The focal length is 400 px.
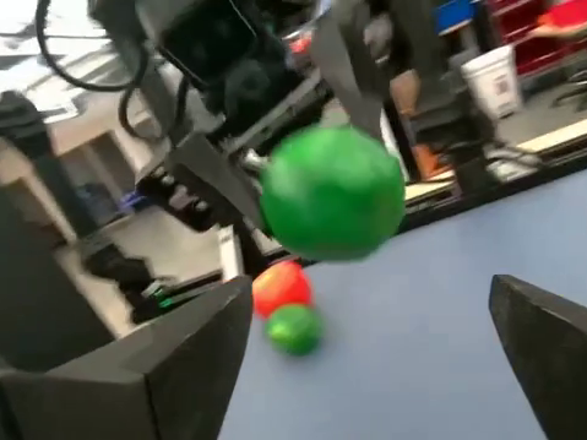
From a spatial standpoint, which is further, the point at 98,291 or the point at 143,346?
the point at 98,291

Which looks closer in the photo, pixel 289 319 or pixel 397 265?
pixel 289 319

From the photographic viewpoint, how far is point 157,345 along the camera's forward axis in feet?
0.23

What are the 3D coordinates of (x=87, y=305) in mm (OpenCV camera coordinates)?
(-1117, 470, 2275)

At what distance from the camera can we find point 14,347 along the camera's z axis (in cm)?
190.6

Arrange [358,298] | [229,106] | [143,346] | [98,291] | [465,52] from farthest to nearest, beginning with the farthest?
[98,291], [465,52], [358,298], [229,106], [143,346]

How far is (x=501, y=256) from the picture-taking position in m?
0.39

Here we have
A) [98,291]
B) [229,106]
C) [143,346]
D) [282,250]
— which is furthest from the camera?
[98,291]

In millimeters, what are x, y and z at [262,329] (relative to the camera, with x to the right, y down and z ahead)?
(-37, 137, 503)

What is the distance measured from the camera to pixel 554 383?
0.07 meters

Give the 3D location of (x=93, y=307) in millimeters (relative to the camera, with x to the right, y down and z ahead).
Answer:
(-1096, 482, 2297)

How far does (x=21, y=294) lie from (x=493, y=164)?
7.238 ft

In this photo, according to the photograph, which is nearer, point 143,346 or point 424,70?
point 143,346

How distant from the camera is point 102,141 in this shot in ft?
16.61

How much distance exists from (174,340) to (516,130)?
344.5 cm

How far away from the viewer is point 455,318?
347mm

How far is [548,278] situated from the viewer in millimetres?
330

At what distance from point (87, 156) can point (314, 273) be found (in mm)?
5119

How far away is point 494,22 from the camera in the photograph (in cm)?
320.4

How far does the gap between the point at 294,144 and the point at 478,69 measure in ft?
12.02

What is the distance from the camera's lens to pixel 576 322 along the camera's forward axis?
0.228 feet

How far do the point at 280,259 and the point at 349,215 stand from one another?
1.626 ft

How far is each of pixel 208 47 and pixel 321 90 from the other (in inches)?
2.60
